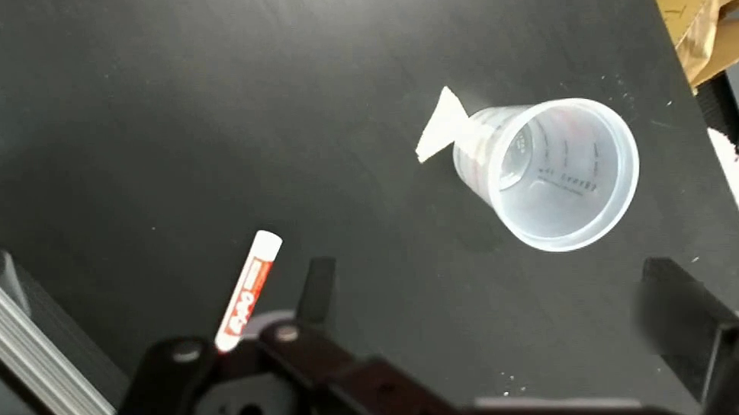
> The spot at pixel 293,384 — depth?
10.5 centimetres
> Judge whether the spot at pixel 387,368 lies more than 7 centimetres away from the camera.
yes
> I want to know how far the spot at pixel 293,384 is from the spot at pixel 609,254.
45.5 centimetres
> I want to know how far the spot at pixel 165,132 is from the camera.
38.7 centimetres
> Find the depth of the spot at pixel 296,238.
42.9 centimetres
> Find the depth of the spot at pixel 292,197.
41.9 centimetres
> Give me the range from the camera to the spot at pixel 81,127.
37.5 centimetres
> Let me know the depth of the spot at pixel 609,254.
49.8 centimetres
